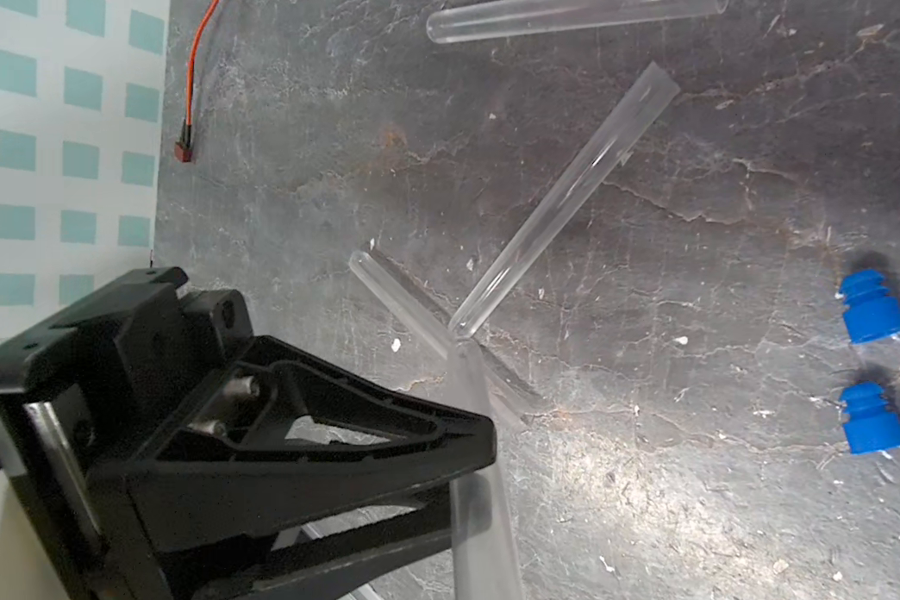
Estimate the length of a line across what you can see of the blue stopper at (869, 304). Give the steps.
True span ≈ 2.1 cm
Edges: (860, 271), (879, 338)
Span in the image = √((879 - 860)² + (338 - 271)²) = 70 px
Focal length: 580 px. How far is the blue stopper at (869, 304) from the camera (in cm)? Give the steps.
Distance = focal length × true span / span in the image = 580 × 2.1 / 70 = 17.4 cm
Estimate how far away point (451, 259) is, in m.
0.314
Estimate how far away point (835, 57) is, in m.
0.197
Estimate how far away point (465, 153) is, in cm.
30.1
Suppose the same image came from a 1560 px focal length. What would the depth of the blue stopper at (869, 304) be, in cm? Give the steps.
Distance = focal length × true span / span in the image = 1560 × 2.1 / 70 = 46.8 cm
